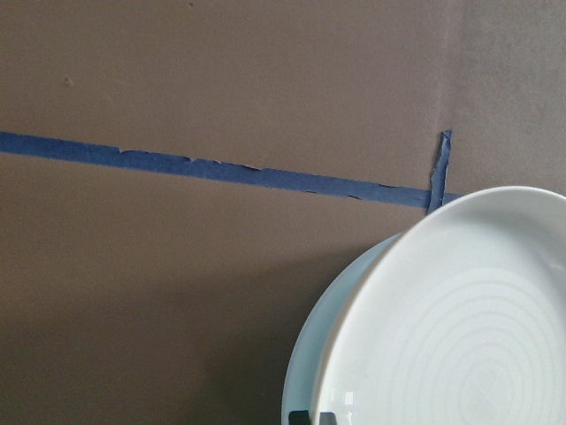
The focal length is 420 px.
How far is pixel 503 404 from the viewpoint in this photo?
0.194 meters

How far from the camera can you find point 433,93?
22.3 cm

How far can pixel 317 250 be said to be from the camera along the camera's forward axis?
212mm

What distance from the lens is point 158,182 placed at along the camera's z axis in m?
0.200

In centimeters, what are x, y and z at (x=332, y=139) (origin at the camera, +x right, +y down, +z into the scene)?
(2.6, -4.2, 21.3)

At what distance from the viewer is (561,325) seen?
0.662ft

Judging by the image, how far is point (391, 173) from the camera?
0.218m

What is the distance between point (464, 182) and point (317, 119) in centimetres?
8.8

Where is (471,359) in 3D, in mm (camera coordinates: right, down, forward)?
(85, 62, 187)

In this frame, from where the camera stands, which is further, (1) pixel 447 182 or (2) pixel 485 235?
(1) pixel 447 182

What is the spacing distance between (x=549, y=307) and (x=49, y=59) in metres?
0.263

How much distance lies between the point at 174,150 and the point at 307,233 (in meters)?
0.077

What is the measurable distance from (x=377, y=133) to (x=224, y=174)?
0.082 metres

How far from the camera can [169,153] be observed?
200 mm

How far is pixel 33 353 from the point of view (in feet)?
0.625

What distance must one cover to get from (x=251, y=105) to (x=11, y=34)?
114 millimetres

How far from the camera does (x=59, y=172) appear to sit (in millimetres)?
193

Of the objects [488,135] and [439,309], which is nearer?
[439,309]

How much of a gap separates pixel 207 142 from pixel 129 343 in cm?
10.3

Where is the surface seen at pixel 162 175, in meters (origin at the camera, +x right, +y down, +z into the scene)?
(-0.058, -0.022, 0.200)

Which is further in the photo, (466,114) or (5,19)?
(466,114)
